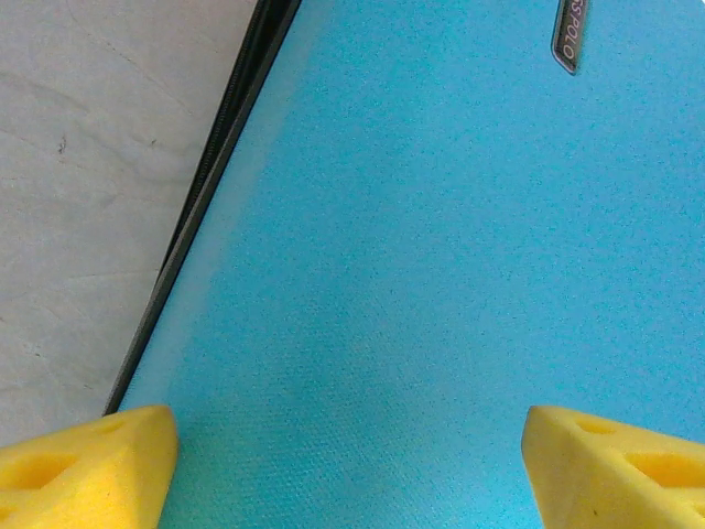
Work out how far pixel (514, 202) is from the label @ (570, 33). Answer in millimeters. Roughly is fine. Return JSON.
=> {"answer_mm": 81}
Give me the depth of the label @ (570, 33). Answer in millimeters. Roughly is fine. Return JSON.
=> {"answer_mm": 167}
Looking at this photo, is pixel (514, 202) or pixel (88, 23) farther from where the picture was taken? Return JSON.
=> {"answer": "pixel (88, 23)"}
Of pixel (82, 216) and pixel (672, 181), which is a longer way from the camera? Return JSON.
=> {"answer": "pixel (82, 216)"}
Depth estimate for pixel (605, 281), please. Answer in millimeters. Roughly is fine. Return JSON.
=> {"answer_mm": 154}
